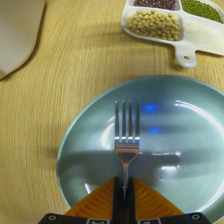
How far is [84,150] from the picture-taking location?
0.490 feet

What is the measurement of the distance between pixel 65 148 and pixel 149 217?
10.1 centimetres

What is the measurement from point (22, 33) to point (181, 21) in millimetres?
223

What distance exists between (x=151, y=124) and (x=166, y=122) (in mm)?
16

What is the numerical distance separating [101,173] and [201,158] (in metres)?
0.111

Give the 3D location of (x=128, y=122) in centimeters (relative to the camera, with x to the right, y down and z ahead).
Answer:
(1.6, 1.2, 14.7)

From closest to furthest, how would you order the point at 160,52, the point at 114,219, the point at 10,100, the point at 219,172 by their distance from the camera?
the point at 114,219 → the point at 219,172 → the point at 160,52 → the point at 10,100

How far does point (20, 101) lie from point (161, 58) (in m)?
0.205

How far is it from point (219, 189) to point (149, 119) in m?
0.131

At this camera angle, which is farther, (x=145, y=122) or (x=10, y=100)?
(x=10, y=100)

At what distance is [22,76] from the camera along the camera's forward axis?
0.200m

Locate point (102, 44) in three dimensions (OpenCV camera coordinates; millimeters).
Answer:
(-14, -104, 183)

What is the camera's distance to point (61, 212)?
0.532ft

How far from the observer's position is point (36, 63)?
199 millimetres

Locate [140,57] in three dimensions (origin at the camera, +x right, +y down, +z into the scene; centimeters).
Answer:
(3.3, -7.6, 17.1)

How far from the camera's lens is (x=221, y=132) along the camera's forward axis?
127mm

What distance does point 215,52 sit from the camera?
14.1cm

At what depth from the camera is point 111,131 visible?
0.151 metres

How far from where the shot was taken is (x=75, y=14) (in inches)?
8.13

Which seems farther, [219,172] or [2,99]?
[2,99]

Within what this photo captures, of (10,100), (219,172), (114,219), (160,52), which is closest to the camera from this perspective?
(114,219)

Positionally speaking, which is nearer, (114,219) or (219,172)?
(114,219)

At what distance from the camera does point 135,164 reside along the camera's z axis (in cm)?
14.6
